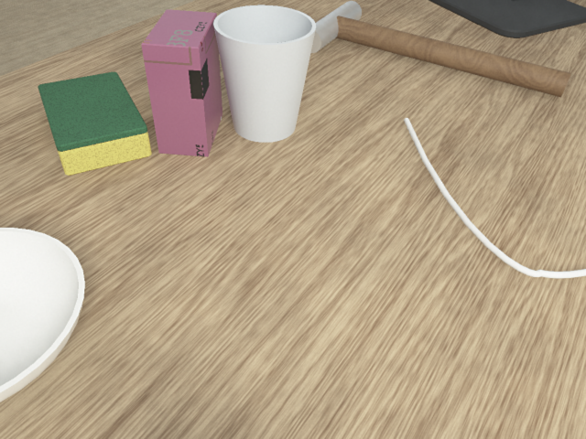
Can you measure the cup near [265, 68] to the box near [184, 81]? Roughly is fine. 6 centimeters
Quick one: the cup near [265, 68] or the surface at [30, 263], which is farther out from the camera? the cup near [265, 68]
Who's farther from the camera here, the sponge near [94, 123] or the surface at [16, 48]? the surface at [16, 48]
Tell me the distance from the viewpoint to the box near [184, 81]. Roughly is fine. 37 centimeters
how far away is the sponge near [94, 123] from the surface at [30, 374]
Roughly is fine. 22 centimeters
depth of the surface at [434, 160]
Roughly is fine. 43 centimeters
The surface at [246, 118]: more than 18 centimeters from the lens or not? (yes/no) yes
